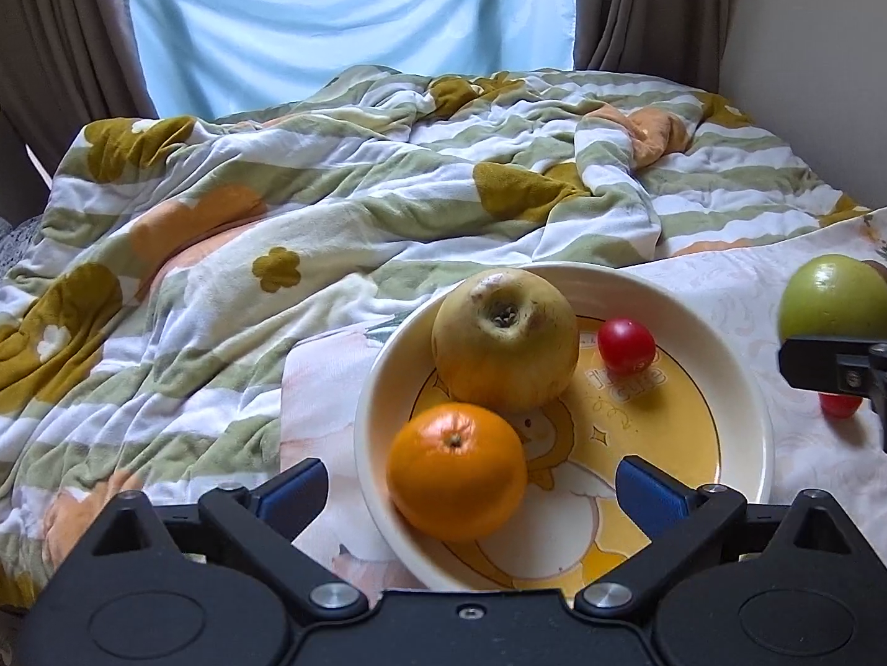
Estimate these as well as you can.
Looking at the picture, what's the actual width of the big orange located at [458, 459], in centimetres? approximately 5.5 centimetres
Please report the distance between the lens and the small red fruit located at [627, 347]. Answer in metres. approximately 0.231 metres
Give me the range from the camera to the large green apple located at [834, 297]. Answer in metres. approximately 0.122 metres
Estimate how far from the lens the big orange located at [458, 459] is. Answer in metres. approximately 0.169 metres
